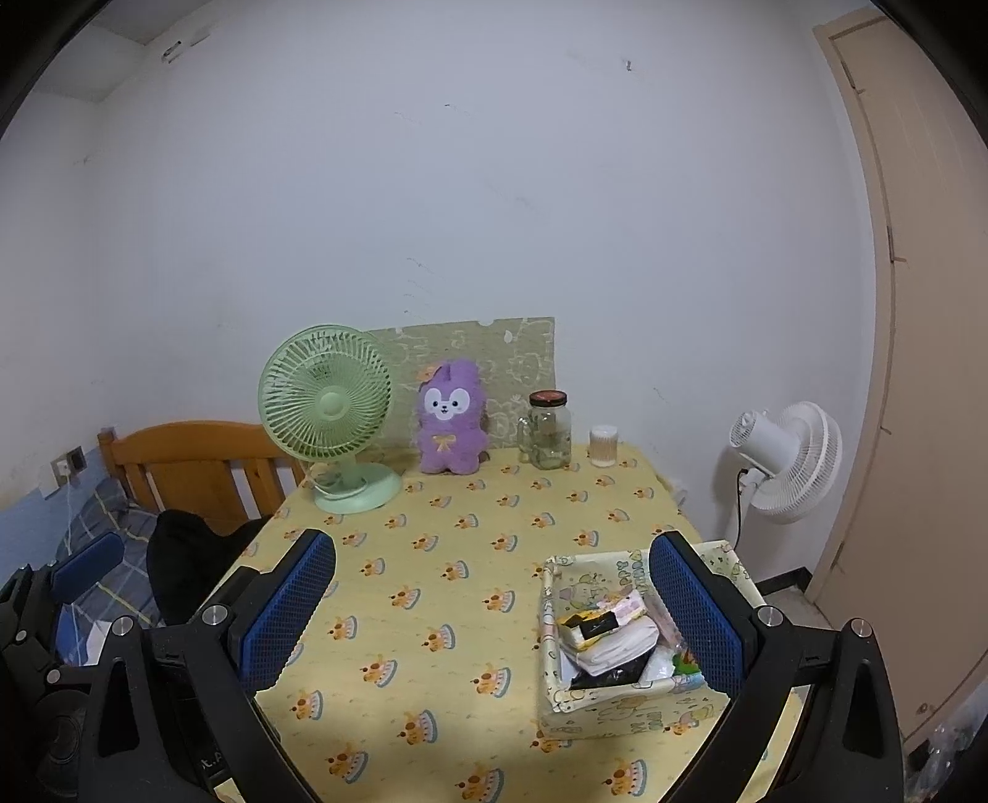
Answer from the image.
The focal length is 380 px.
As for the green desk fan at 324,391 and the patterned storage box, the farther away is the green desk fan.
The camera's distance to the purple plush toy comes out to 0.733 m.
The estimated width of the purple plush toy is 0.121 m.
